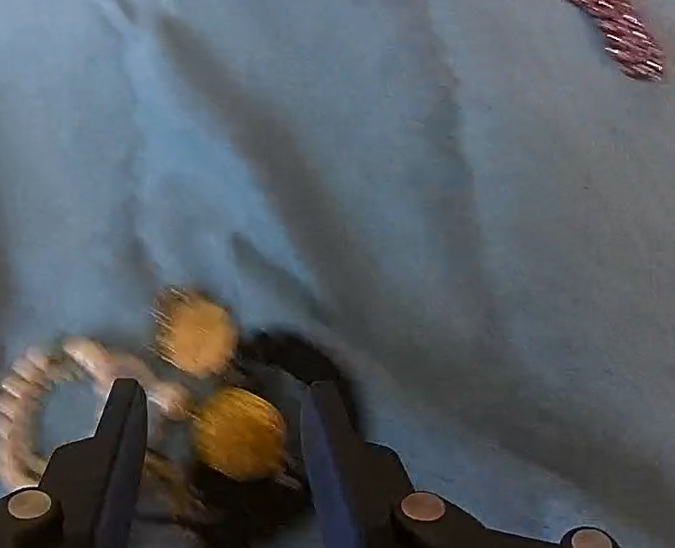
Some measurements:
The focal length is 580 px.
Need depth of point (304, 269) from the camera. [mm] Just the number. 185
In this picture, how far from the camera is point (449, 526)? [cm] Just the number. 7.6
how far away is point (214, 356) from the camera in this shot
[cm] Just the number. 18.3
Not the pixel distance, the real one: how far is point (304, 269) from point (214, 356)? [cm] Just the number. 4.1
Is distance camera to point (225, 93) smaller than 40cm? Yep.
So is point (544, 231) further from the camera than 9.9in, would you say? Nope.
